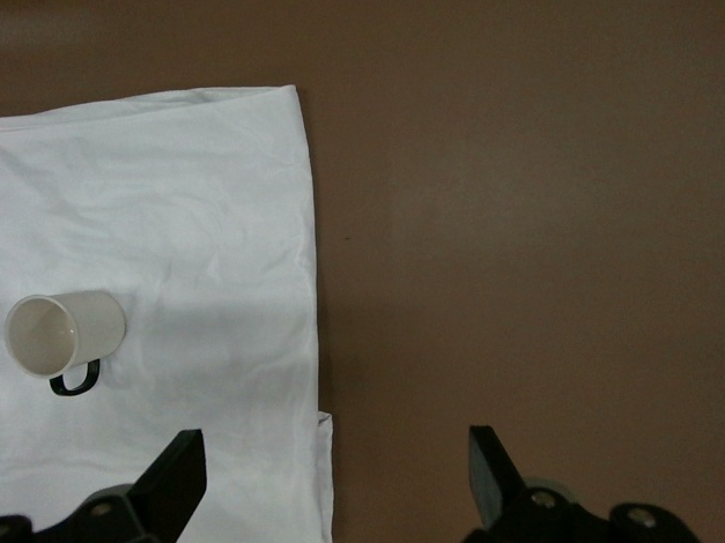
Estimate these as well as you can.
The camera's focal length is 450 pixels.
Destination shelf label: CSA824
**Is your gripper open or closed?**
The gripper is open.

**Give the depth of pixel (83,486) relative to the camera. (in inches)**
~23.3 in

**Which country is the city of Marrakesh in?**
Morocco

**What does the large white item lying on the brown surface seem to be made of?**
Fabric

**Find the distance between the cloth @ (192,223) and the camera. (in inches)**
~22.3 in

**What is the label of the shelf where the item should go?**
The item should go to the shelf labelled CSA824.

**Measure the straight-line distance from pixel (606,452) to the cloth @ (192,223). (in inches)**
~23.3 in

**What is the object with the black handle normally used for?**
Drinking hot beverages

**I want to know how far pixel (383,322) is from the camera. (in inches)**
~22.1 in

